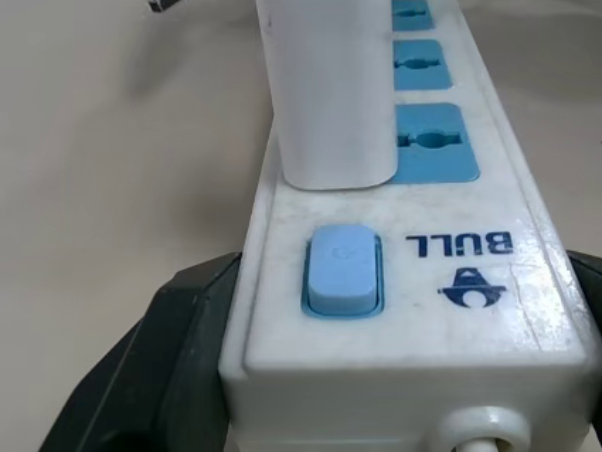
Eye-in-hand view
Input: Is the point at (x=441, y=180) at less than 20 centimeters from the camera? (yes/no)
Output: yes
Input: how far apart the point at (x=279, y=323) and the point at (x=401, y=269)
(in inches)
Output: 0.9 inches
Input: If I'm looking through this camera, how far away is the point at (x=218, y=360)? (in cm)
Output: 8.3 centimeters
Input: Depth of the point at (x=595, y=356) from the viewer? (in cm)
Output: 7.4 centimeters
